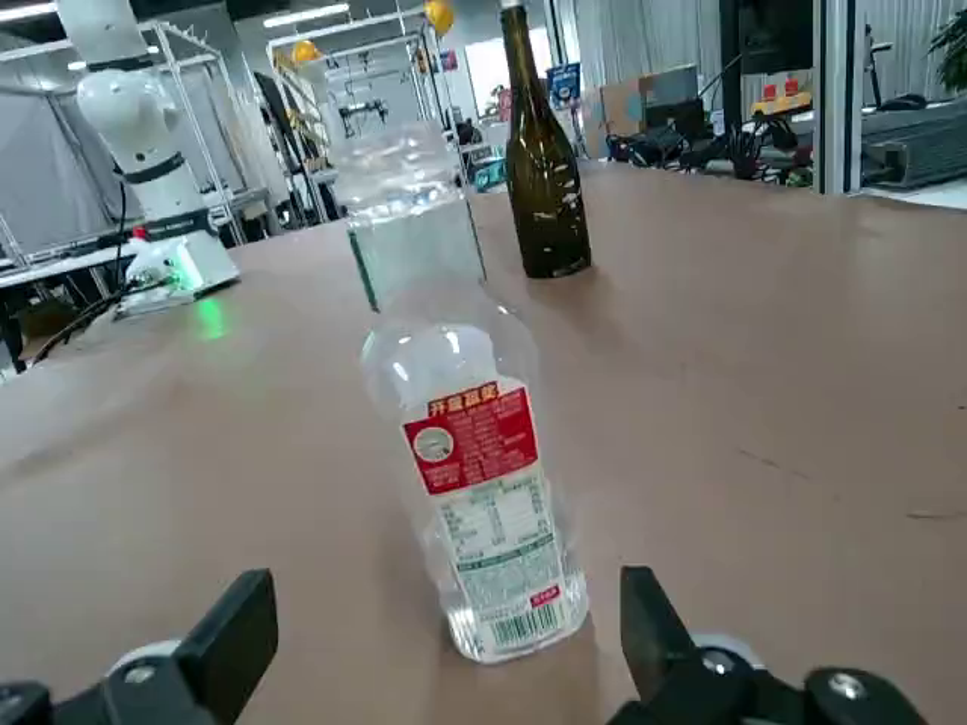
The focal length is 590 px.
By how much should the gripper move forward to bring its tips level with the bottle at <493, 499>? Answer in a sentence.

Counting only the direction the gripper points, the bottle at <493, 499> is ahead of the jaw tips by 0.039 m.

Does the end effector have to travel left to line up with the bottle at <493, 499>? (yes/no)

No.

